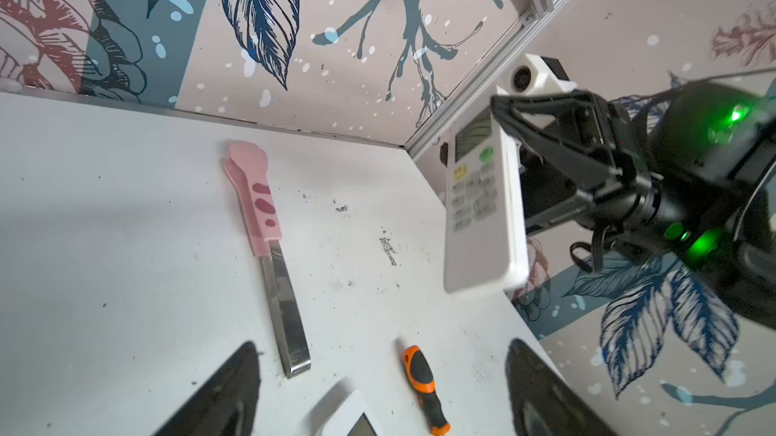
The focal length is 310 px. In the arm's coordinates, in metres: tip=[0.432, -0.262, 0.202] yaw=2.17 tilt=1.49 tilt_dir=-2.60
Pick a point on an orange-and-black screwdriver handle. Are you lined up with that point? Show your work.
Orange-and-black screwdriver handle: pixel (420, 376)
Going straight down, the gripper lands: below the image
Gap right in the image ≈ 0.187 m
Gap up in the image ≈ 0.117 m
Image right, in the arm's axes = (cos(yaw), sin(yaw)) = (cos(2.17), sin(2.17)) = (-0.564, 0.826)
Image up, in the arm's axes = (-sin(yaw), cos(yaw)) = (-0.826, -0.564)
Move = gap right · image right + gap up · image up = 0.187 · (-0.564, 0.826) + 0.117 · (-0.826, -0.564) = (-0.202, 0.088) m
Goal = tip + move = (0.432, -0.262) + (-0.202, 0.088) = (0.230, -0.174) m
Length of the move = √((-0.202)² + 0.088²) = 0.220 m
Lined up (within 0.02 m)? 0.220 ≥ 0.02, so no
